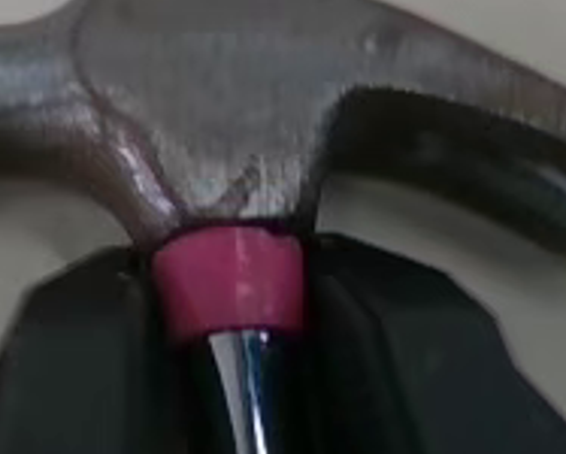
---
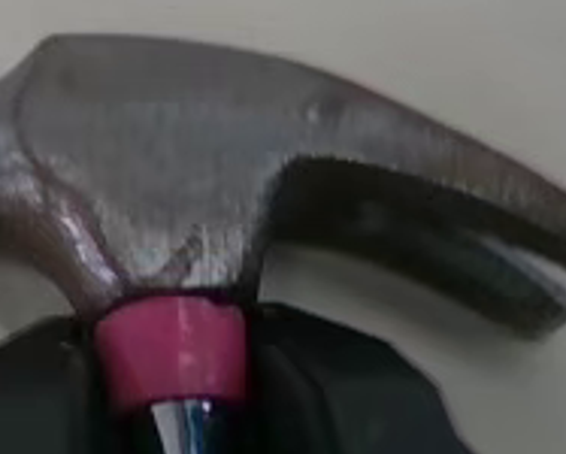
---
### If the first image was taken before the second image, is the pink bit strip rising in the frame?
no

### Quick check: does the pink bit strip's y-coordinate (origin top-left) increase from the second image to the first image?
no

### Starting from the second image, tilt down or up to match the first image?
down

